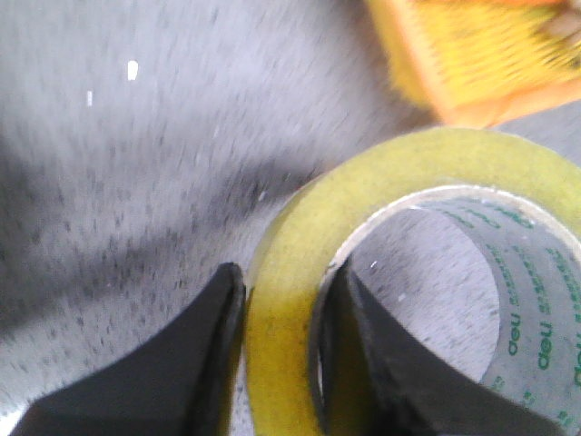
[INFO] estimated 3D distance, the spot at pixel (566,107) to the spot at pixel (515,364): 24.7 cm
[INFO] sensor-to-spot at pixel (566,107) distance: 32.2 cm
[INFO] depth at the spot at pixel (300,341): 10.6 cm
